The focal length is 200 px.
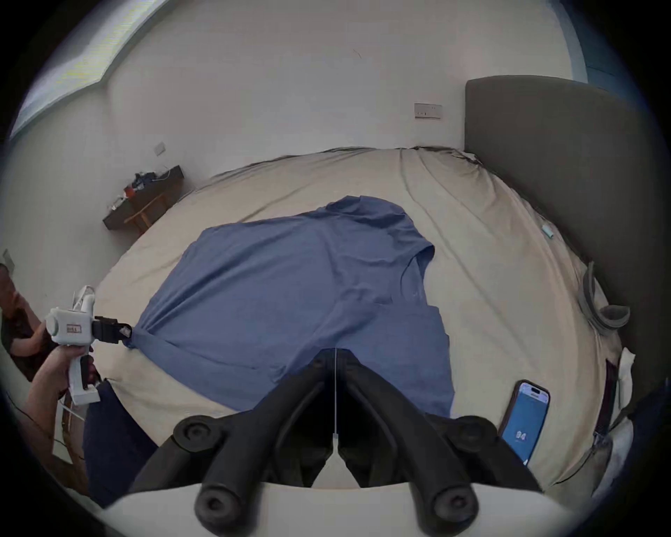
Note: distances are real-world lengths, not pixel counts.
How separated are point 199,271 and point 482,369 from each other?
622 millimetres

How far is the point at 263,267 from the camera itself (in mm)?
419

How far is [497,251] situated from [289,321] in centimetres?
46.2

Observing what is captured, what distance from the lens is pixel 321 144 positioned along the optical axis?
1.154 metres

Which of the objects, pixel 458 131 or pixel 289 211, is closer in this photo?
pixel 289 211

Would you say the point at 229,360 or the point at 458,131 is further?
the point at 458,131

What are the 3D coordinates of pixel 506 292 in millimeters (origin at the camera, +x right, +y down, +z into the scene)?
(318, 44, 278)

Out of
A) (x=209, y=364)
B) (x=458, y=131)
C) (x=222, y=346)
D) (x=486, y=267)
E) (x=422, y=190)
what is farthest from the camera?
(x=458, y=131)

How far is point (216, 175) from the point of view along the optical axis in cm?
134.5

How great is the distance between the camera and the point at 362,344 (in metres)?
0.267

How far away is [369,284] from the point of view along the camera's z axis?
0.343m

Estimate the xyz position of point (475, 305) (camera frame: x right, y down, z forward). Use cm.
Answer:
(23.6, 6.2, 27.8)

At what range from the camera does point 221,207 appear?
29.38 inches

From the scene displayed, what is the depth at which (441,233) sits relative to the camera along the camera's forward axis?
420 mm

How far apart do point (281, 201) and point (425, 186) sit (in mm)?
508

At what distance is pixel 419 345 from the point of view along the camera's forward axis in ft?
0.817

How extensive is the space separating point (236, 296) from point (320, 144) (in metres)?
1.184

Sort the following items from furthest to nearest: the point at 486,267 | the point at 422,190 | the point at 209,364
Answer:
the point at 422,190 → the point at 486,267 → the point at 209,364

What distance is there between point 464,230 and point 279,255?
1.469 ft

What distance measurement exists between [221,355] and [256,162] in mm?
1426

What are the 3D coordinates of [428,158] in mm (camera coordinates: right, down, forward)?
(483, -572, 862)

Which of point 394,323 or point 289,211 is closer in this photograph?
point 394,323

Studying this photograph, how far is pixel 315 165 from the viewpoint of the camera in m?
0.952
